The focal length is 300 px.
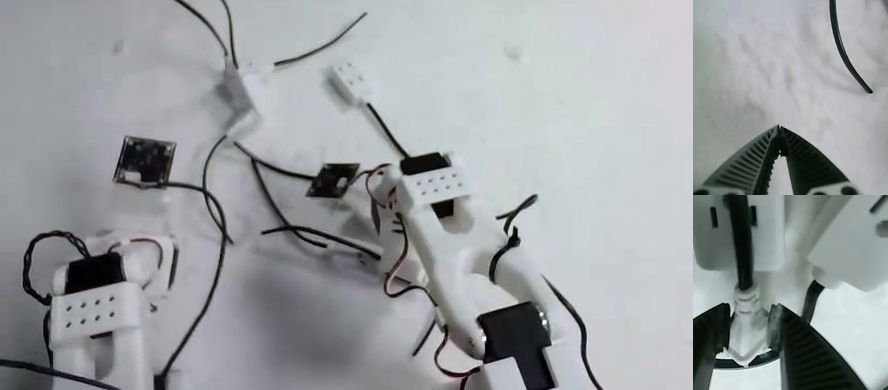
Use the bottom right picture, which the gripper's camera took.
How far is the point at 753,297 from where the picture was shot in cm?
10.8

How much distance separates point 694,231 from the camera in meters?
0.094

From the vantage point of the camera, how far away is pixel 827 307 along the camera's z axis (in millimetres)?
136

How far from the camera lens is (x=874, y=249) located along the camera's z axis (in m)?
0.095

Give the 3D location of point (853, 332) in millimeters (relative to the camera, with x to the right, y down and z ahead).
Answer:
(28, 18, 143)

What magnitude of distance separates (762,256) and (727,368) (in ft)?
0.258

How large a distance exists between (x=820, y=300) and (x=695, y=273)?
56 millimetres

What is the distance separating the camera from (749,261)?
97 mm

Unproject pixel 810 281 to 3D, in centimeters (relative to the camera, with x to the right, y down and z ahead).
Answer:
(0.8, -0.5, 12.9)

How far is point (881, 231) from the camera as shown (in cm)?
9.2

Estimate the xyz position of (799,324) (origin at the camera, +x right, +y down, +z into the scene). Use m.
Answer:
(0.003, 0.012, 0.115)

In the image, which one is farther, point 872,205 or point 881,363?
point 881,363

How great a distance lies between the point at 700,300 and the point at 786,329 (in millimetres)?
47

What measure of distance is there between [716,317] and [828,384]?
0.170 feet

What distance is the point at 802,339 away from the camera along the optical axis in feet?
0.354

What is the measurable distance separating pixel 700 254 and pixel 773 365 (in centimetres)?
8.1

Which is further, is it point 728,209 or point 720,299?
point 720,299

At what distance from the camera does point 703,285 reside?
0.132 metres

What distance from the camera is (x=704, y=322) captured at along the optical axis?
11.5 centimetres

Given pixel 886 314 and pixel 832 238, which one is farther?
pixel 886 314

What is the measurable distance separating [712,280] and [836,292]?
2.10 inches
